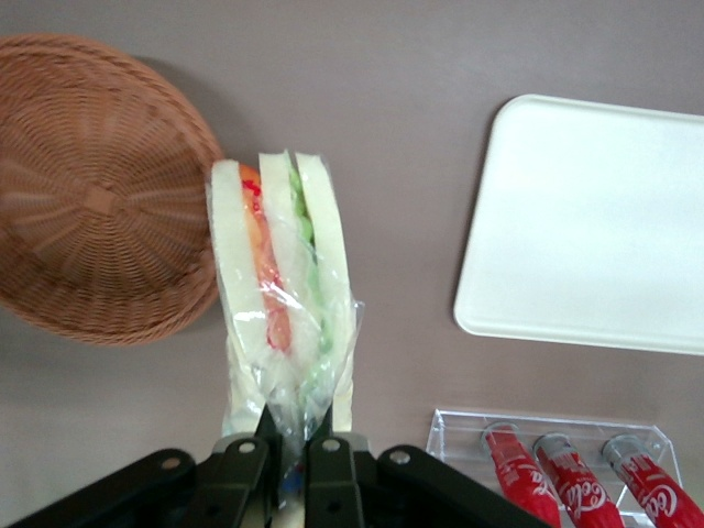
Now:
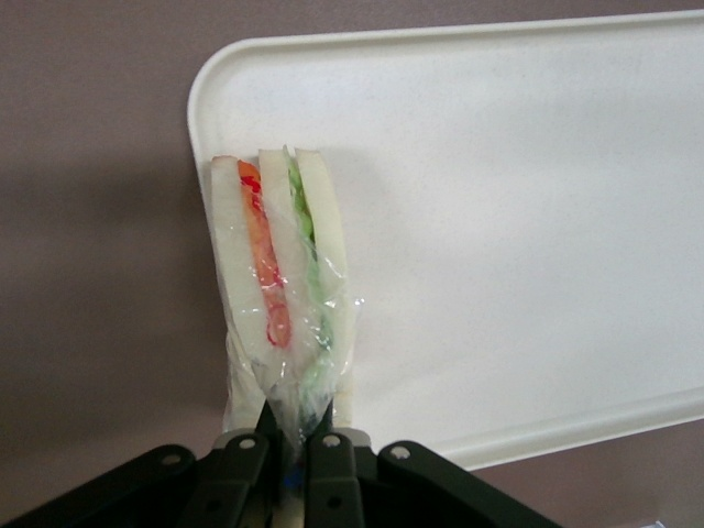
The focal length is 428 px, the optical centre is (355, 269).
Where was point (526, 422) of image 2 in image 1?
[596, 328]
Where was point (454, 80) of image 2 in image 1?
[616, 130]
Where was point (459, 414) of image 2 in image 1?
[562, 310]
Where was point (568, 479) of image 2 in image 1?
[610, 374]
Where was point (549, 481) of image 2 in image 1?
[598, 371]
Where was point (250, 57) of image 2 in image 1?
[527, 101]
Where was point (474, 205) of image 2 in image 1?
[606, 194]
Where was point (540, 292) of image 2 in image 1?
[627, 251]
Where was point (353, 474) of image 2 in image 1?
on the gripper
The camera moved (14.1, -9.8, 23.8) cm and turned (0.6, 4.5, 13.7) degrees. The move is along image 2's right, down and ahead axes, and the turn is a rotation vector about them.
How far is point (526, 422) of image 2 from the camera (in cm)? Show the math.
Match in image 1: (596, 328)
Lens distortion: small
Without the rotation = (596, 328) rotated by (-0.6, -4.5, -13.7) degrees = (561, 277)
Disparity in y = 277 - 422 = -145 px
Pixels from centre = 277 - 269 = 8 px
Depth = (focal length · move down - pixels from centre · move ahead) / disparity = (428 · (-9.8) - 8 · 23.8) / (-145) = (-4194.4 - 190.4) / (-145) = -4384.8 / (-145) = 30.2 cm
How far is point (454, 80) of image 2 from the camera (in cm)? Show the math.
Match in image 1: (616, 130)
Lens distortion: small
Without the rotation = (616, 130) rotated by (-0.6, -4.5, -13.7) degrees = (534, 89)
Disparity in x = 534 - 454 = 80 px
Pixels from centre = 534 - 355 = 179 px
Depth = (focal length · move right - pixels from centre · move ahead) / disparity = (428 · 14.1 - 179 · 23.8) / 80 = (6034.8 - 4260.2) / 80 = 1774.6 / 80 = 22.2 cm
